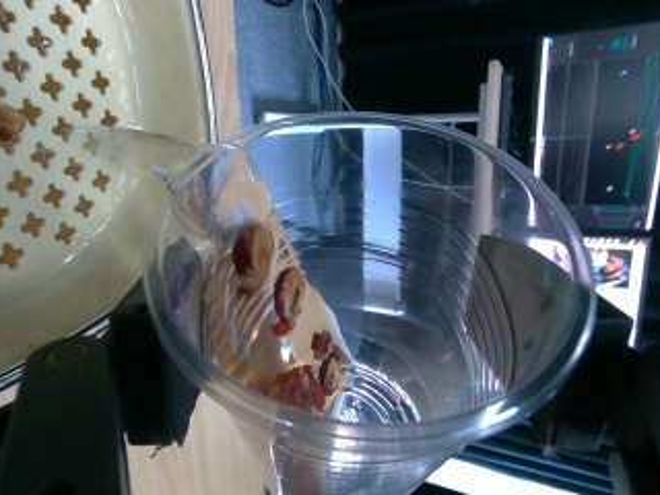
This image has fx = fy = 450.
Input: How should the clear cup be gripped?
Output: Hold it gently by its sides so the thin plastic isn't crushed, and keep it steady so the contents don't spill.
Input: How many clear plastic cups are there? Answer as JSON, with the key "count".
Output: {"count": 1}
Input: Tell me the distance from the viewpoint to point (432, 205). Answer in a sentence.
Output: Point (432, 205) has a depth from the camera of 126 mm.
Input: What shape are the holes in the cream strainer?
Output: Small crosses, like plus signs
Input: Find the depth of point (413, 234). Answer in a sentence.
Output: Relative to the camera, point (413, 234) sits at a depth of 136 mm.
